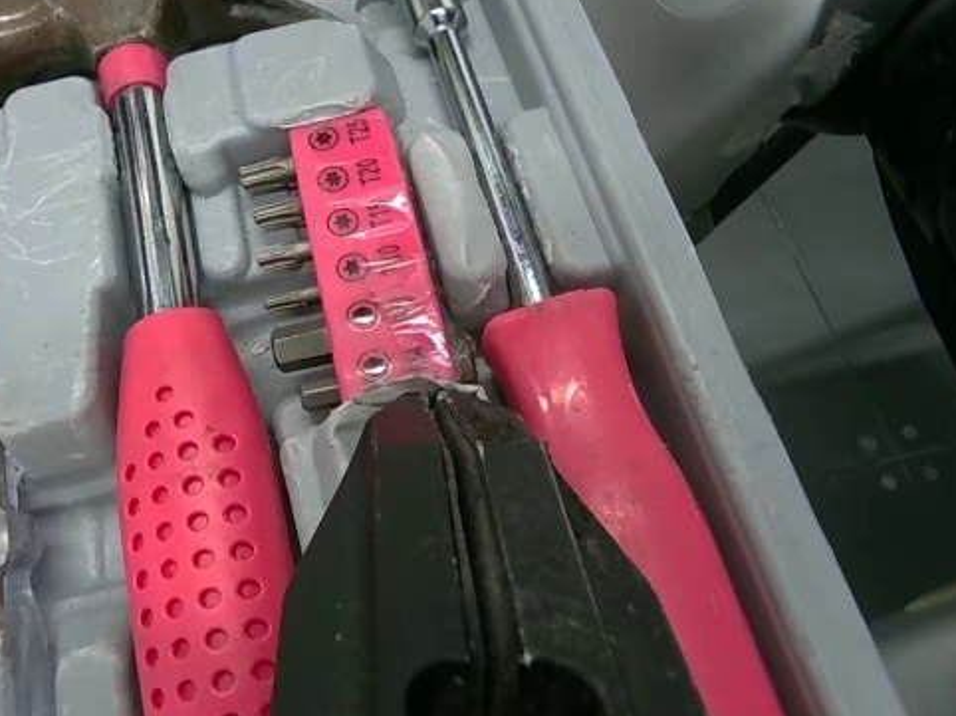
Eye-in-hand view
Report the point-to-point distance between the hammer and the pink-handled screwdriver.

Taking depth into account, the hammer and the pink-handled screwdriver are 70 millimetres apart.

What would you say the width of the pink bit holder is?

Width-wise, the pink bit holder comes in at 16 millimetres.

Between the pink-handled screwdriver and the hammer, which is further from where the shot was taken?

Between the hammer and the pink-handled screwdriver, the one lying at greater depth is the hammer.

